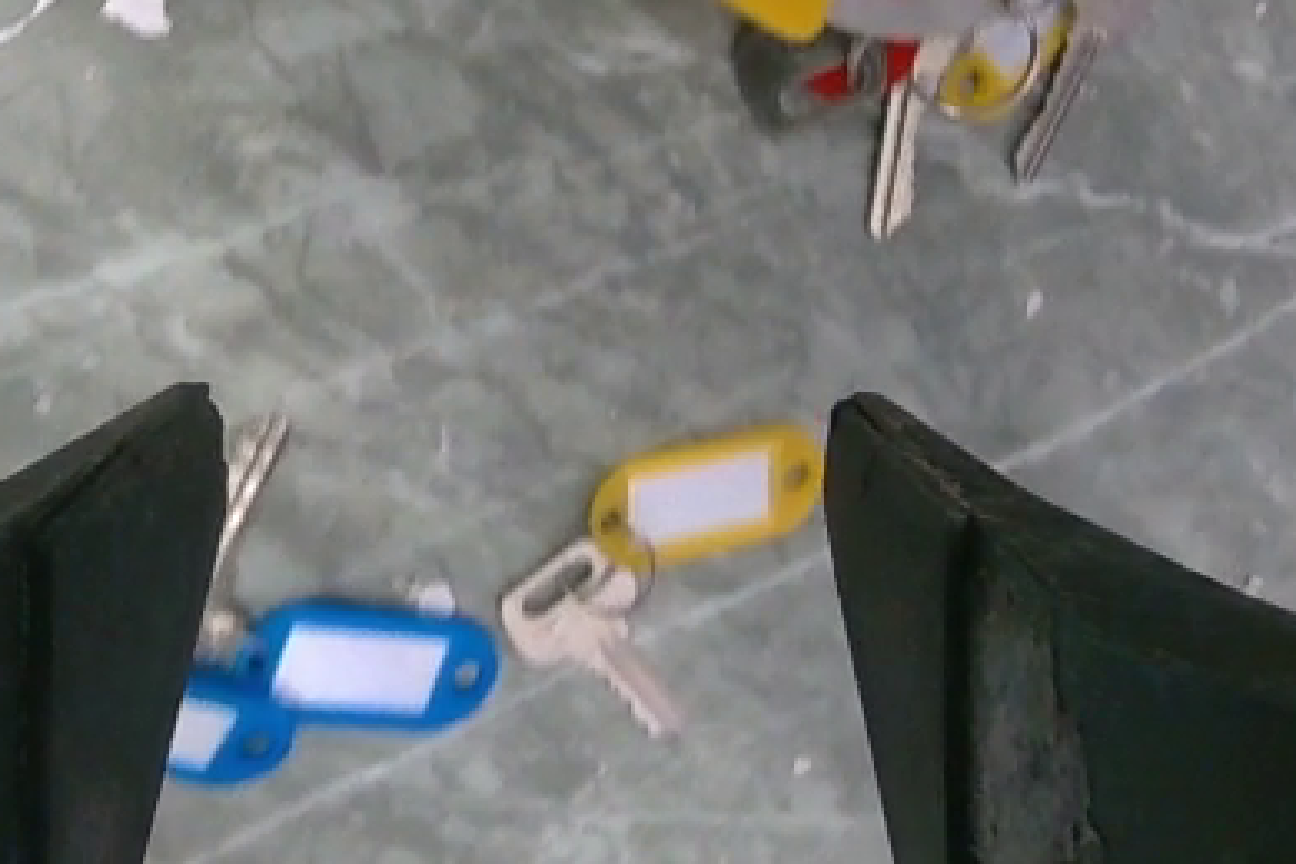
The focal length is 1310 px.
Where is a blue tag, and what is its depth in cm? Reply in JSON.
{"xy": [367, 666], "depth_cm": 22.3}
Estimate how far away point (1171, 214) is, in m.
0.27
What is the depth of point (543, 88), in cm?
20.9
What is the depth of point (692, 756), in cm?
26.3
